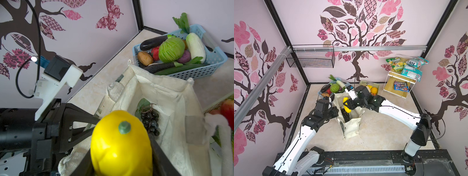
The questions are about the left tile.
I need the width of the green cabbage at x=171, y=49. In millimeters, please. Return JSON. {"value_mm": 88}
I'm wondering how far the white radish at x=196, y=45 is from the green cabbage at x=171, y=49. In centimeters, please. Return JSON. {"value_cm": 12.1}
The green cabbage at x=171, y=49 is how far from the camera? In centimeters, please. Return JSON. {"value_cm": 35.9}
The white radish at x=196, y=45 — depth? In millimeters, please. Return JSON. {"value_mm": 392}
